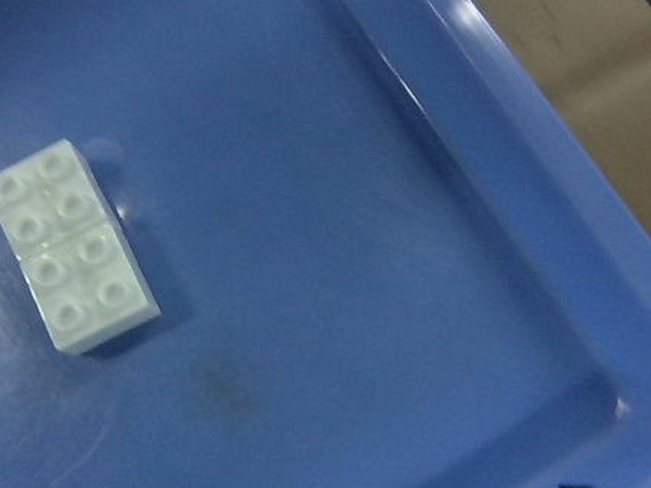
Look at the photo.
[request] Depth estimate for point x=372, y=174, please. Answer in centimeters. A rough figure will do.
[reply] about 25 cm
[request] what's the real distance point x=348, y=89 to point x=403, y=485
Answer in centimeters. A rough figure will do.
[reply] about 14 cm
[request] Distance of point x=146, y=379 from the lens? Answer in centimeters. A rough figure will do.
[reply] about 23 cm
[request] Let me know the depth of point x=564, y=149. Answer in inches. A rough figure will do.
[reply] about 9 in
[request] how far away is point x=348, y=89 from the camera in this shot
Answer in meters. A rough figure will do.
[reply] about 0.26 m
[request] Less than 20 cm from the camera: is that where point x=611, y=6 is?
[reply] nope
